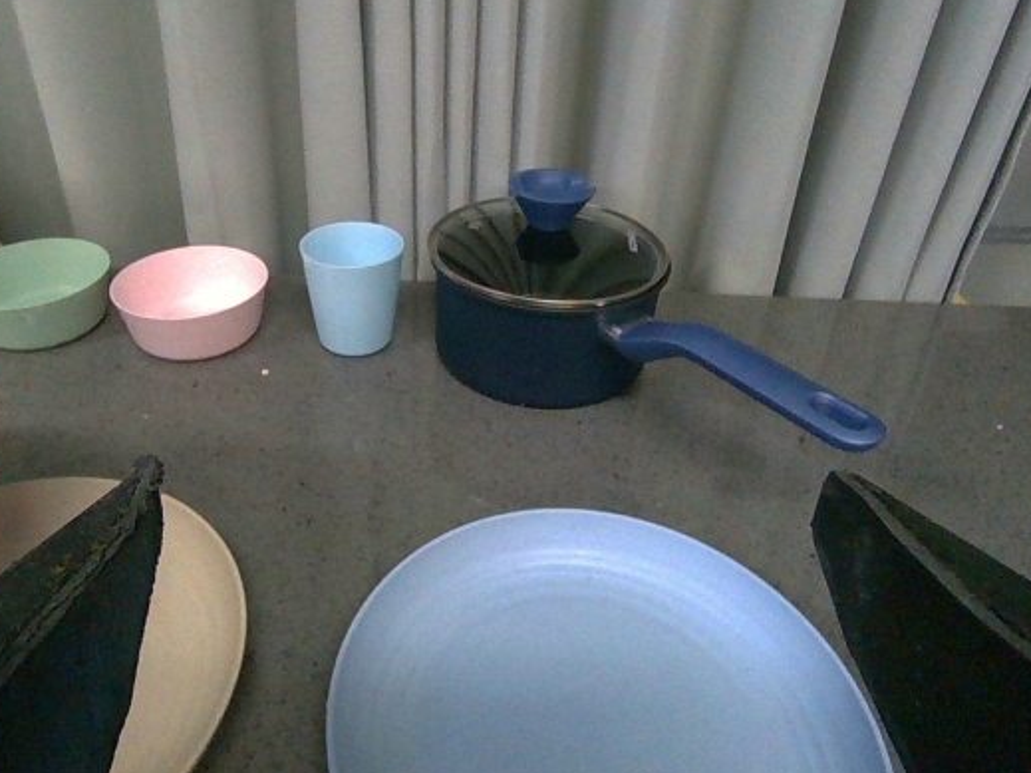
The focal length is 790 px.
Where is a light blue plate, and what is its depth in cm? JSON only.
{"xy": [571, 646], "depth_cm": 37.7}
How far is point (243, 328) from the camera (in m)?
0.624
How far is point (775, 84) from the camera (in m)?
0.615
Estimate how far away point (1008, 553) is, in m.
0.439
